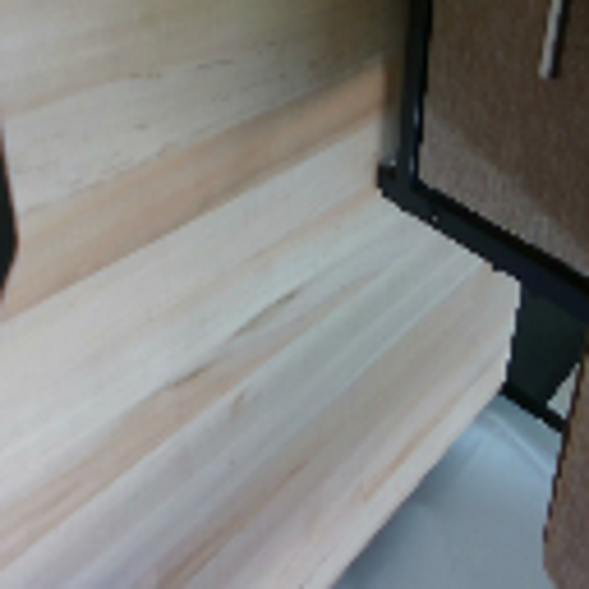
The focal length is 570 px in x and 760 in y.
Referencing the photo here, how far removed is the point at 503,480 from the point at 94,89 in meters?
0.63

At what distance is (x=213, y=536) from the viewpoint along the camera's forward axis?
0.44 metres

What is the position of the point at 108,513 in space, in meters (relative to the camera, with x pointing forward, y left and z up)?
(0.360, 0.118, -0.104)

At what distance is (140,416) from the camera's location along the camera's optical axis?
1.168 ft

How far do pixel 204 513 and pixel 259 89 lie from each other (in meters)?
0.23

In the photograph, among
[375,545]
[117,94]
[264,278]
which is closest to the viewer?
[117,94]

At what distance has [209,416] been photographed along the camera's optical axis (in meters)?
0.40

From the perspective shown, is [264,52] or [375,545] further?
[375,545]

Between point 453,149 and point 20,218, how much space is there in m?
0.28

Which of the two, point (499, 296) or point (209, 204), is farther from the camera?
point (499, 296)

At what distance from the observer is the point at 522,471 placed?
738mm

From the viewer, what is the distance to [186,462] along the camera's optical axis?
39.7cm

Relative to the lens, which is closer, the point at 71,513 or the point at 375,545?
the point at 71,513

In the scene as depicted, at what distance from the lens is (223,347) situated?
1.277 ft

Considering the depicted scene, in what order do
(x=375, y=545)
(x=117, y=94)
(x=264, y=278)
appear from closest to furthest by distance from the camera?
1. (x=117, y=94)
2. (x=264, y=278)
3. (x=375, y=545)

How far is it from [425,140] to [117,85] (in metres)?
0.22

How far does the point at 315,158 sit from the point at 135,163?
13.9 centimetres

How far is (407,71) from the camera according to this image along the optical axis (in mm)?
406

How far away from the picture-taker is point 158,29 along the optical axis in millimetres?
290

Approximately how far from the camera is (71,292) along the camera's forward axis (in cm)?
29.9

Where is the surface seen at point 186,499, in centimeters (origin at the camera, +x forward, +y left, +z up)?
(40.8, 7.8, -11.1)

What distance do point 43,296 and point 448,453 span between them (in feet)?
1.90

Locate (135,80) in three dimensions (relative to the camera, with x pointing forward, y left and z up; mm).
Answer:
(290, 81, 81)
